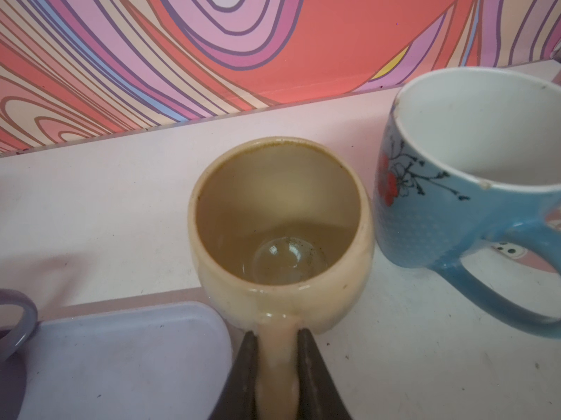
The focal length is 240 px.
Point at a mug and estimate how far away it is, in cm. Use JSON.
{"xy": [494, 143], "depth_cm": 13.5}
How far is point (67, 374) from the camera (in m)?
0.158
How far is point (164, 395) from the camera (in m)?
0.146
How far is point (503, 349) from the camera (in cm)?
14.2
